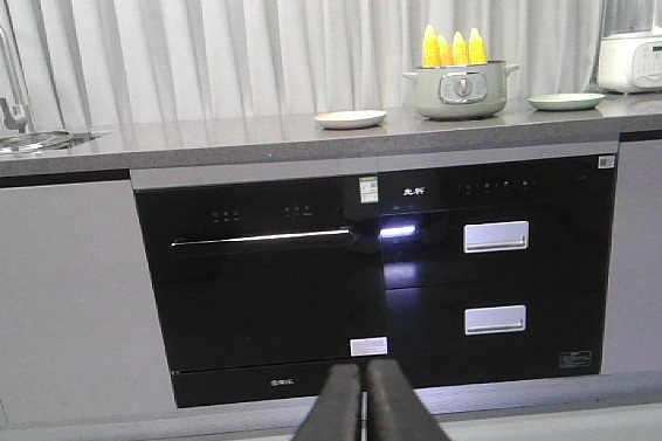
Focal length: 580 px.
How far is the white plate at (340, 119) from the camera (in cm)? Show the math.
True size ~ 17.8 cm
Opposite edges: (315, 119), (384, 119)
Apparent size = 384 - 315 = 69 px
Depth = focal length * true size / apparent size = 580 * 17.8 / 69 = 149.6 cm
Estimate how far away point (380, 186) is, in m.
1.429
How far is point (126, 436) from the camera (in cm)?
162.2
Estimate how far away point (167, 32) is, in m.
1.853
